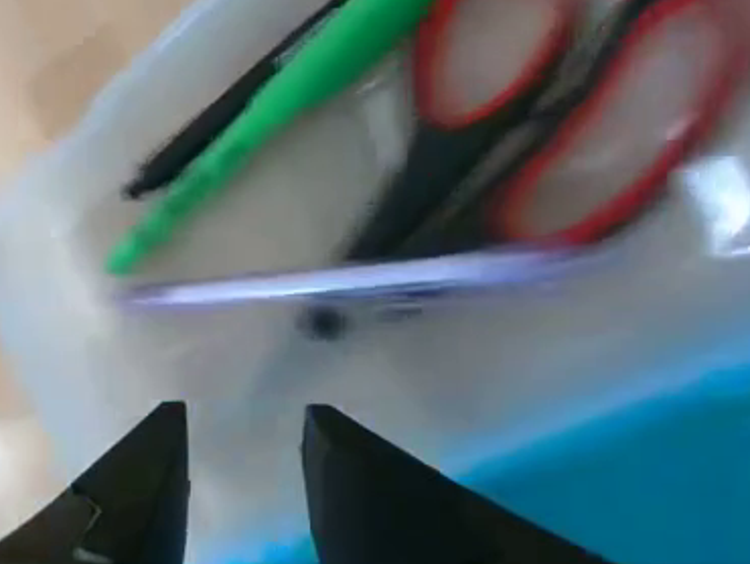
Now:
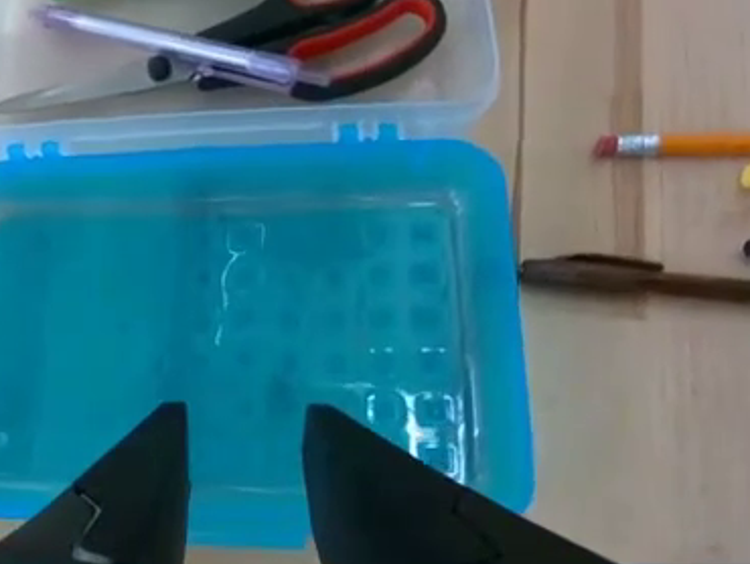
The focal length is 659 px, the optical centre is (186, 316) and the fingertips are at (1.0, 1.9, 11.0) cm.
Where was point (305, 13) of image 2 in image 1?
[476, 134]
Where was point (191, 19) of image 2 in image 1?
[313, 227]
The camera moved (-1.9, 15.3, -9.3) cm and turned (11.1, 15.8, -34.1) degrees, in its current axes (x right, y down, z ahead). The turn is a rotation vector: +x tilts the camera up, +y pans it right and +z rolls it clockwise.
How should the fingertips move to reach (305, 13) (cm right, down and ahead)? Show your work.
Match in image 1: (476, 134)
Lens distortion: small
With the camera's turn undone = (476, 134) rotated by (-11.1, -15.8, 34.1) degrees = (296, 393)
Shift in y = 393 - 13 = 380 px
Pixels from centre = 393 - 316 = 77 px
Depth = (focal length * move down - pixels from centre * move ahead) / shift = (659 * 15.3 - 77 * (-9.3)) / 380 = (10082.7 - (-716.1)) / 380 = 10798.8 / 380 = 28.4 cm
Right of the camera: about 5.2 cm
Down from the camera: about -13.2 cm
From the fingertips = (right, down, depth) - fingertips = (5.2, -13.2, 28.4) - (1.0, 1.9, 11.0) = (4.2, -15.1, 17.4) cm
If I closed now, would that point be between the fingertips? no
